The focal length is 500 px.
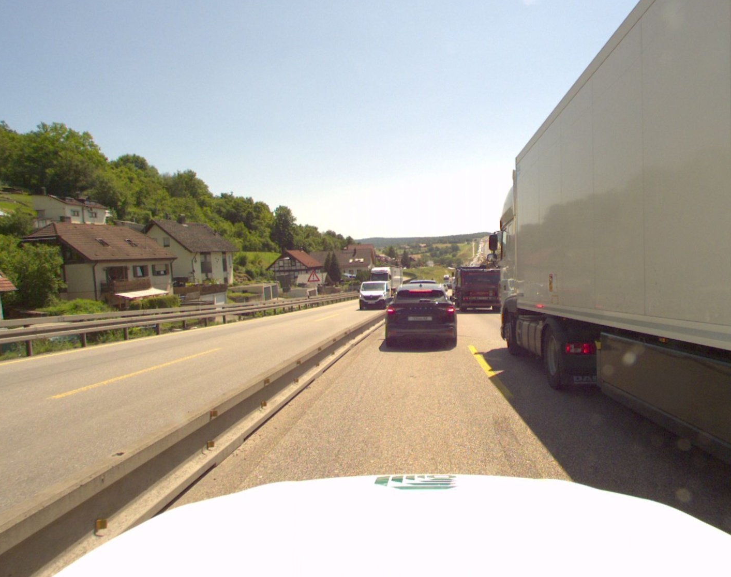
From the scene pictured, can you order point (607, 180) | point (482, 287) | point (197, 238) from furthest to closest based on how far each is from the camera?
1. point (197, 238)
2. point (482, 287)
3. point (607, 180)

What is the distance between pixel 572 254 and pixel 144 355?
33.4 feet

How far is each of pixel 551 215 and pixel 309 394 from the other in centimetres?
428

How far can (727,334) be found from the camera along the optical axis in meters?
3.01

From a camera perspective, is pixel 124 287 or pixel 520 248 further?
pixel 124 287

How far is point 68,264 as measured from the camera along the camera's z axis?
49.4 metres

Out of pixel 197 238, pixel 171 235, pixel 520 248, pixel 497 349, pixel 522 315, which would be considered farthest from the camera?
pixel 197 238

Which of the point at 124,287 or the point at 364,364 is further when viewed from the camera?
the point at 124,287

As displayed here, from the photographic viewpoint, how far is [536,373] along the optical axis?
8.42 m

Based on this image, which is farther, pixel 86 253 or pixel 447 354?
pixel 86 253

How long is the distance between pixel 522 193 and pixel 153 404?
6.76 m

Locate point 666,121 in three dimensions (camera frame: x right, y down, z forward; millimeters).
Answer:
(2365, -1284, 3709)

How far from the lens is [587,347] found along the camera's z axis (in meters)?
6.07

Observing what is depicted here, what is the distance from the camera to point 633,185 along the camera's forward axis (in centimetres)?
425

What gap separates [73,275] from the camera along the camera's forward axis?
49469mm

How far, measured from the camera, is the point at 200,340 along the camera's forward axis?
15.7 m

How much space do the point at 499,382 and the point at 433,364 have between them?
7.20ft

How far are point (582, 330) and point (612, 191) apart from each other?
2.33m

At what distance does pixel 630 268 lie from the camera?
437 cm

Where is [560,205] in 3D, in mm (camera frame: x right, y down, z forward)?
(2662, -1106, 6550)

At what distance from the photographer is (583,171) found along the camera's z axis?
562 centimetres

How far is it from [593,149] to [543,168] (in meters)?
2.08

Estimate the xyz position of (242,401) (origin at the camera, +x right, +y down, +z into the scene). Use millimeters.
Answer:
(-1249, 1175, 5409)
